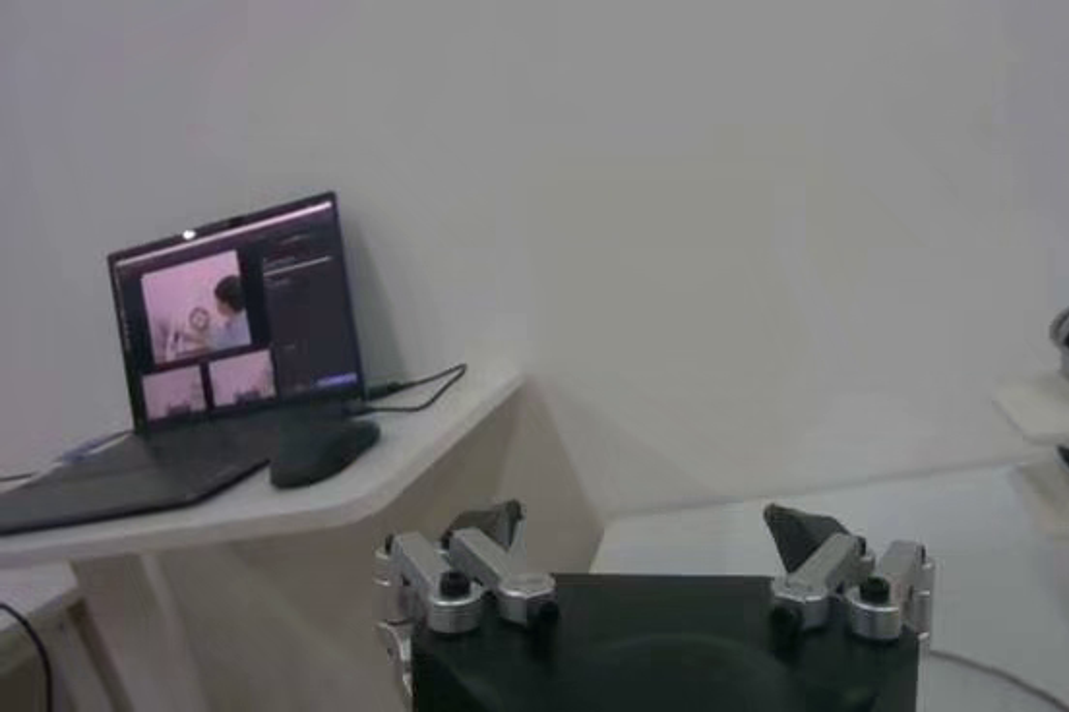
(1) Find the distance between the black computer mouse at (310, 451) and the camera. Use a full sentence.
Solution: The black computer mouse at (310, 451) lies at roughly 20.3 in from the camera.
